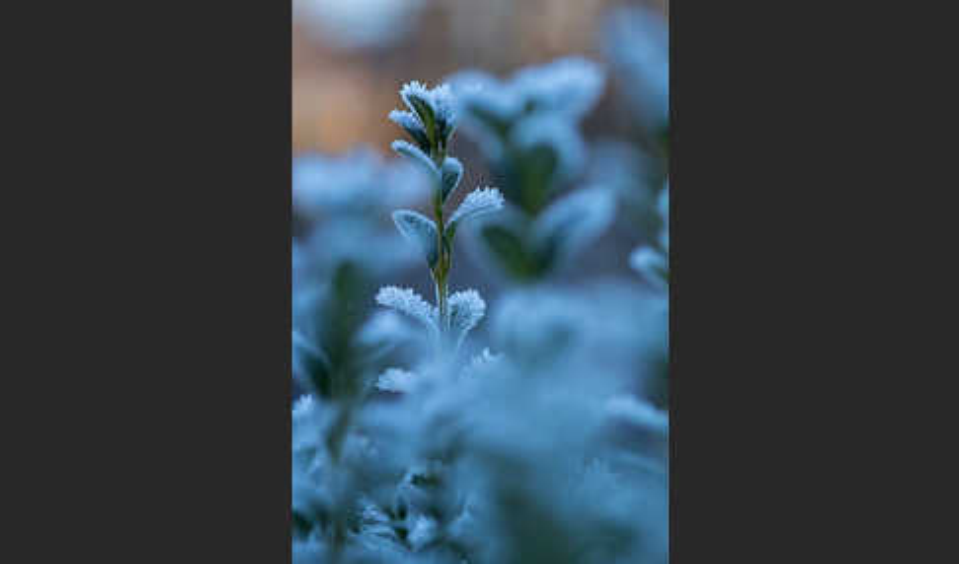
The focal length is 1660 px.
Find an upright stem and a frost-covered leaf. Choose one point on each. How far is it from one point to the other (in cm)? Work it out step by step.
Upright stem: at (442, 255), depth ≈ 38.6 cm
Frost-covered leaf: at (573, 225), depth ≈ 36.2 cm
Gap across the image ≈ 2.9 cm
Depth gap = 38.6 - 36.2 = 2.4 cm
Straight-line distance = √(gap across the image² + depth gap²) = √(2.9² + 2.4²) = 3.8 cm
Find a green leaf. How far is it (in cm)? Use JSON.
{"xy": [419, 231], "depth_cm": 38.5}
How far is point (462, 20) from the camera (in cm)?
40.4
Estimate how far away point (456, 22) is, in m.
0.405
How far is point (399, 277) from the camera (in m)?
0.393
